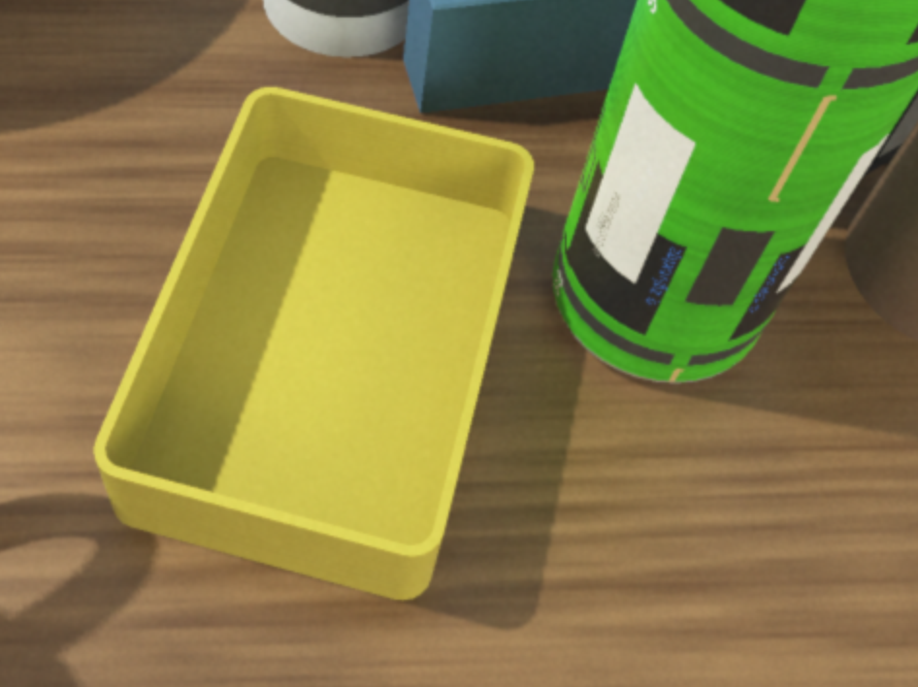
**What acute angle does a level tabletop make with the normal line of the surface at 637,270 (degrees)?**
0°

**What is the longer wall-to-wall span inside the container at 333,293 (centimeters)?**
11 cm

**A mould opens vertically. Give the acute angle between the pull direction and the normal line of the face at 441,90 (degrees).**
90°

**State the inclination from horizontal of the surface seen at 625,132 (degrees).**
90°

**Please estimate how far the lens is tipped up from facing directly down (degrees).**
32°

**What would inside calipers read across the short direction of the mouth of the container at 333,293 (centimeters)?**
7 cm

